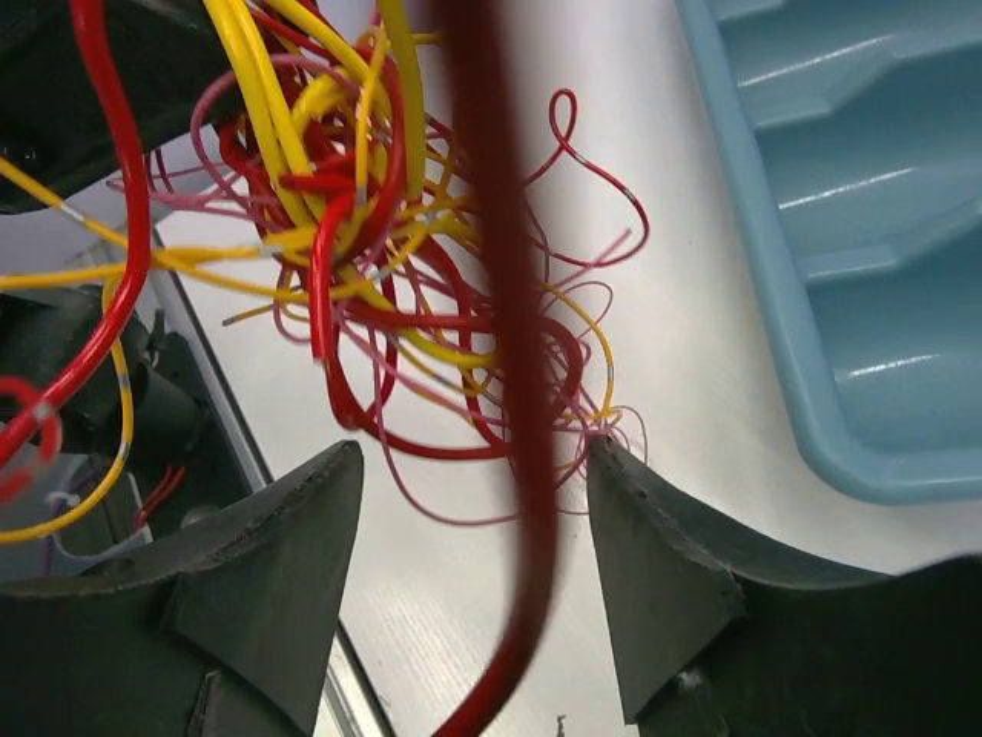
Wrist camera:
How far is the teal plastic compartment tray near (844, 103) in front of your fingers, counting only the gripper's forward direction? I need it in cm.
27.0
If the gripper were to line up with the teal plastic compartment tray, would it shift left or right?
right
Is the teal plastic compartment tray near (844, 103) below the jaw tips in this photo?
no
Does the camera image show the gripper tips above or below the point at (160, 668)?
above
